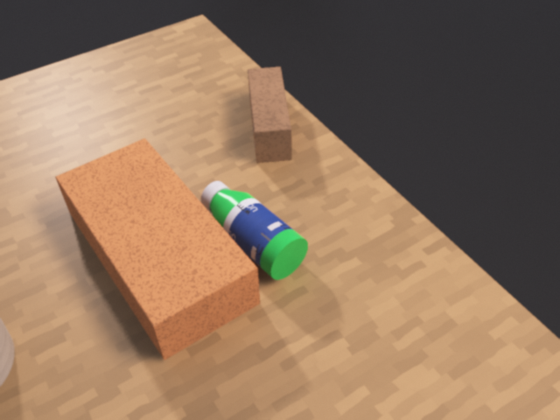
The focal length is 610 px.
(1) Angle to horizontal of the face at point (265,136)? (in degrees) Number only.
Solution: 90
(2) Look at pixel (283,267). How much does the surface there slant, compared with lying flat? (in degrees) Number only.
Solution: 90
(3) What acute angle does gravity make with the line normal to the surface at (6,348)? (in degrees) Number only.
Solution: 88
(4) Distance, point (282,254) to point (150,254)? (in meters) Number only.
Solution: 0.11
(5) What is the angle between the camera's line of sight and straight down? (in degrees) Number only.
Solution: 43
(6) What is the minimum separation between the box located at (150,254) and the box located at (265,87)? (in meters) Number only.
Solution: 0.10
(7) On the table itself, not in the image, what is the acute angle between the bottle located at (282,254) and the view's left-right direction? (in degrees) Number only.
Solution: 48
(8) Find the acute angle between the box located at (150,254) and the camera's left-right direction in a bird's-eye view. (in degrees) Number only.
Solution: 55
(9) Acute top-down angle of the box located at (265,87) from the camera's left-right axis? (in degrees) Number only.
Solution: 84
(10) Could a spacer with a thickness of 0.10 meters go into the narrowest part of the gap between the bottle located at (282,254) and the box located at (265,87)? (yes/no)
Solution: No.
